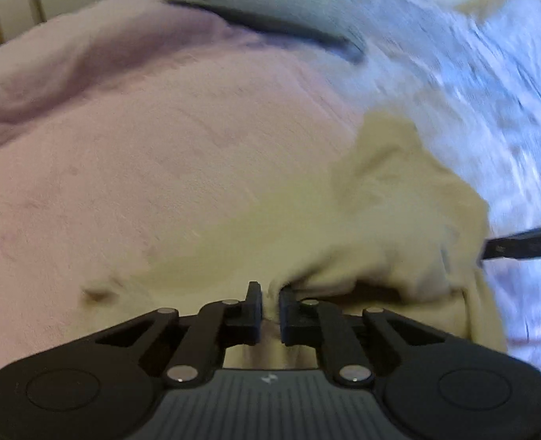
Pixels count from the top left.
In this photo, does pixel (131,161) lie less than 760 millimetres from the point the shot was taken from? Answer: Yep.
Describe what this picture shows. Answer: A black gripper reaches over a crumpled khaki cloth lying on pink fabric, with rumpled bluish-white fabric on the right.
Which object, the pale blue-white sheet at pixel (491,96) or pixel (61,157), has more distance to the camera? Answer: The pale blue-white sheet at pixel (491,96).
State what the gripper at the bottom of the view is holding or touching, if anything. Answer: Its tips appear to be at a fold of the khaki cloth, though it isn't clear whether they have gripped it.
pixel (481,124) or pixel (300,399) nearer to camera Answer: Pixel (300,399).
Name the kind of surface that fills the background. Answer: soft pink and bluish-white fabric
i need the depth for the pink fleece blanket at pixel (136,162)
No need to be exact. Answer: 316 millimetres.
